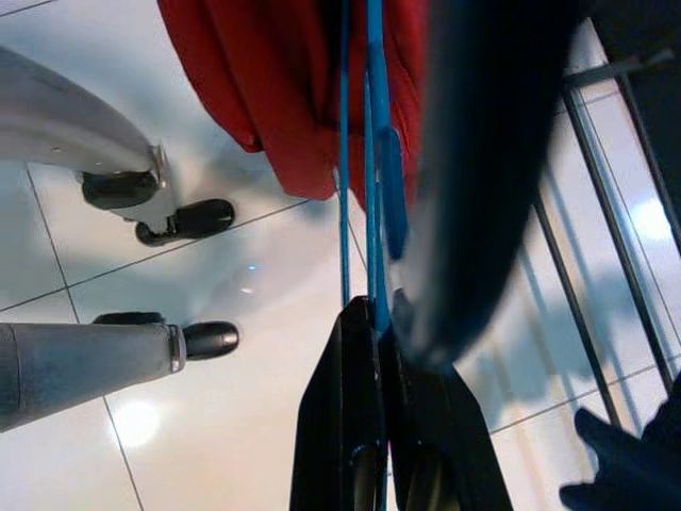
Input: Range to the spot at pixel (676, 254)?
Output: about 82.0 cm
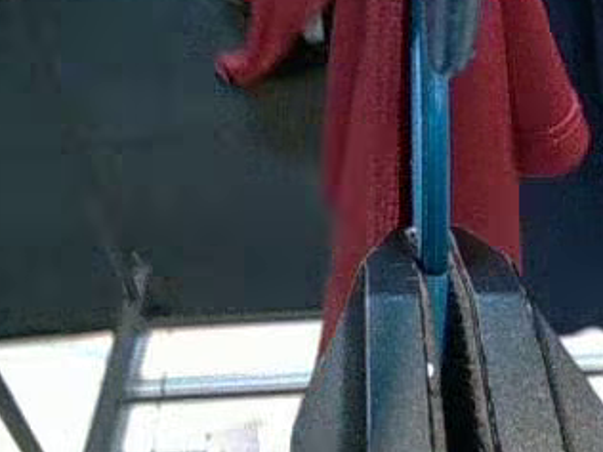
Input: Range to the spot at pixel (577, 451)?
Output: about 7.1 cm
